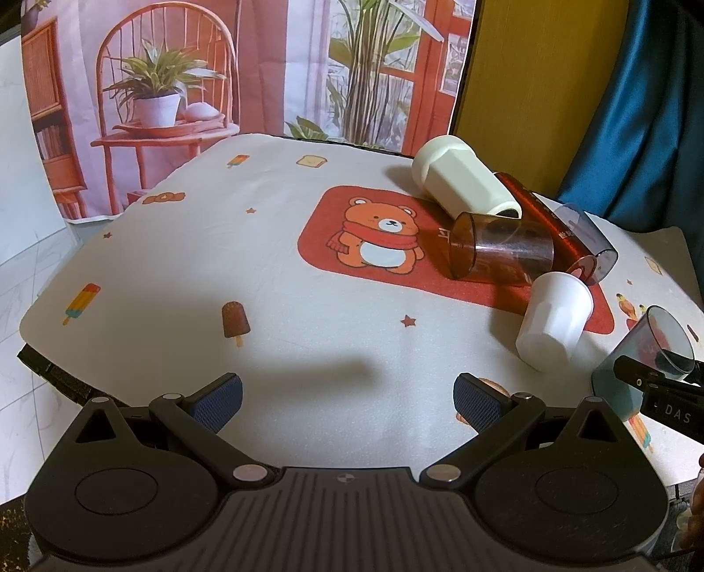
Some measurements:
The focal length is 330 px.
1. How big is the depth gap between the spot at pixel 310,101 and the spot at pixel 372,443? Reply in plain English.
Looks like 43.7 cm.
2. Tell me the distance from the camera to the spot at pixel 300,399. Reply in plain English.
21.1 cm.
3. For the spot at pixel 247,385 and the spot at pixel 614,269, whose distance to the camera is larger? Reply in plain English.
The more distant is the spot at pixel 614,269.
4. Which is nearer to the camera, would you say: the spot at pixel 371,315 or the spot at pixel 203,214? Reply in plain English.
The spot at pixel 371,315, by the look of it.
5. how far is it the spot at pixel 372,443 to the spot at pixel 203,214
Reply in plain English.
Best guess: 30.4 cm.
